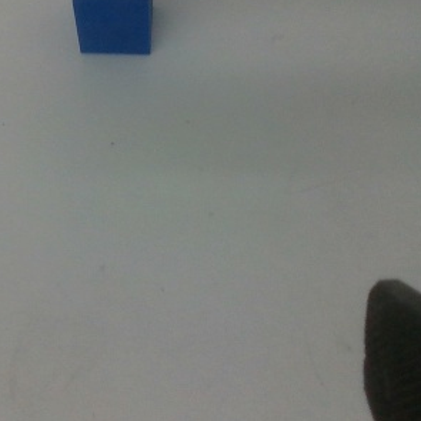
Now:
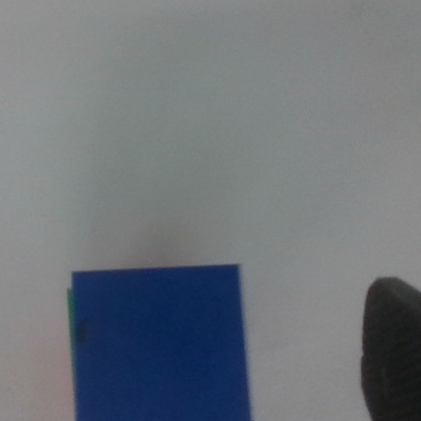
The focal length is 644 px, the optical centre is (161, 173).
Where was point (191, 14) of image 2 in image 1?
out of view
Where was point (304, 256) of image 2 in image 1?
out of view
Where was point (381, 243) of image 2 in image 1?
out of view
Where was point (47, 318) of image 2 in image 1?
out of view
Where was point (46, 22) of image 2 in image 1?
out of view
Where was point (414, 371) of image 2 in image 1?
on the gripper
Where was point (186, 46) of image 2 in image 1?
out of view
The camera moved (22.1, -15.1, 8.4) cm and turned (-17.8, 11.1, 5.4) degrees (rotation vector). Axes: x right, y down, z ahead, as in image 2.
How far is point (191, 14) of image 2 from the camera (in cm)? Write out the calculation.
In image 1: out of view, so can't triangulate
Depth by eye ≈ 37.6 cm
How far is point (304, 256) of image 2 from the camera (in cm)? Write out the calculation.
In image 1: out of view, so can't triangulate
Depth by eye ≈ 34.2 cm
